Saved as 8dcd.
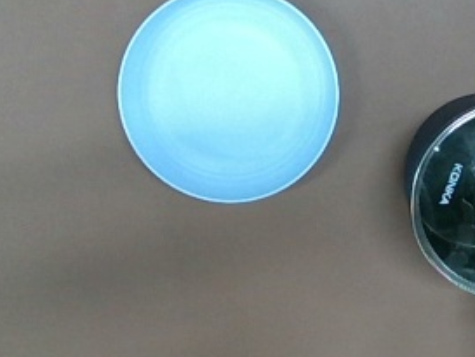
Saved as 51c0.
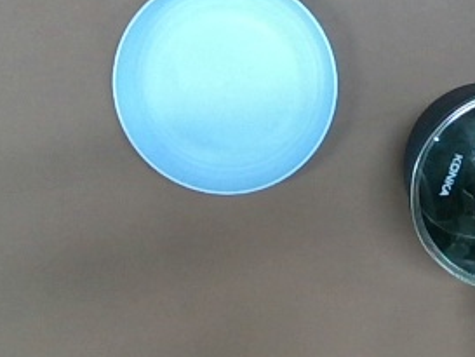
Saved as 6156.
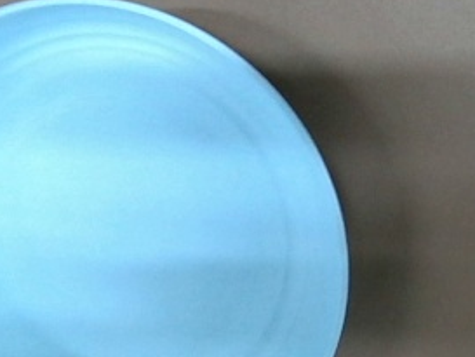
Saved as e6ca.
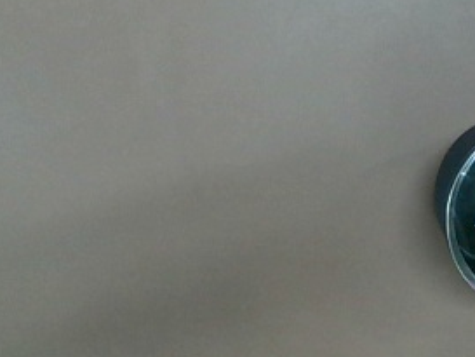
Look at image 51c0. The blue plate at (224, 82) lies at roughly 615 millimetres from the camera.
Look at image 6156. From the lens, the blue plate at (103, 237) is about 289 millimetres away.
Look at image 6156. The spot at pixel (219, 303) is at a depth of 279 millimetres.
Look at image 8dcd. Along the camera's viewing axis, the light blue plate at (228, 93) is 625 millimetres out.
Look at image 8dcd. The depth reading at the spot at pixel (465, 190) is 536 millimetres.
